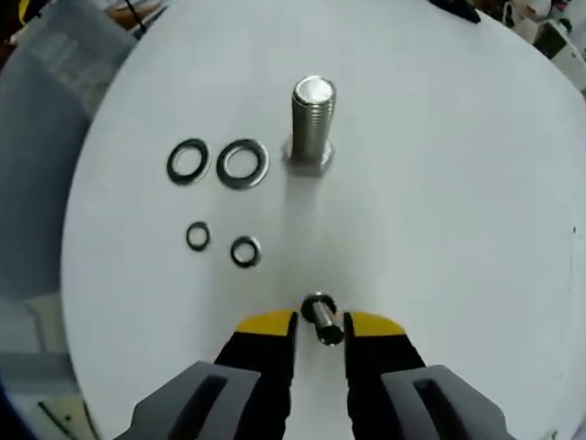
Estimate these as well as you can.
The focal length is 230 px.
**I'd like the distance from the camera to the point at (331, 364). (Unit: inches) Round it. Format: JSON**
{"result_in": 5}

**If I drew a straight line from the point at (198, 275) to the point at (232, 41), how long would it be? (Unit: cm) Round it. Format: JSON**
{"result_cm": 21}

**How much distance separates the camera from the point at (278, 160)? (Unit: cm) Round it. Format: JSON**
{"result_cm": 15}

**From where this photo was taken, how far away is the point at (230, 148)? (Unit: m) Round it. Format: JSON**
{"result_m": 0.15}

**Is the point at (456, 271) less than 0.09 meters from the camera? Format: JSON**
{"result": false}

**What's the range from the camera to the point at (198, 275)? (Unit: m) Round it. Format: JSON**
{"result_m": 0.14}

